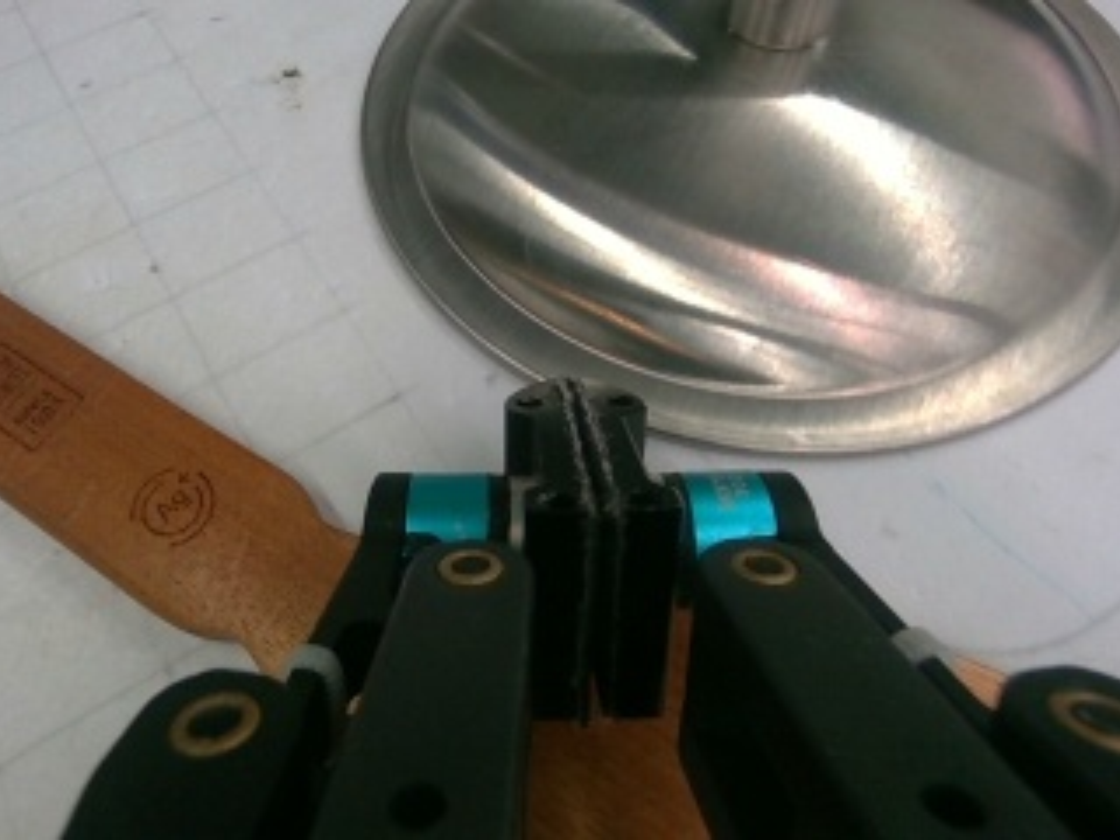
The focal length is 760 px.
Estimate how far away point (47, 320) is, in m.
0.132
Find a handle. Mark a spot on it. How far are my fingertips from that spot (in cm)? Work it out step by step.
Where the fingertips would meet: pixel (549, 477), depth ≈ 11.2 cm
Handle: pixel (166, 505), depth ≈ 10.8 cm
Forward = object depth − fingertip depth = 10.8 − 11.2 = -0.4 cm
Right of the fingertips ≈ -5.5 cm
Down from the fingertips ≈ 0.4 cm
Distance = √(forward² + right² + down²) = √((-0.4)² + (-5.5)² + 0.4²) = 5.5 cm
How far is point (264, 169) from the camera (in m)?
0.145
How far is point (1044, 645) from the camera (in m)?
0.099
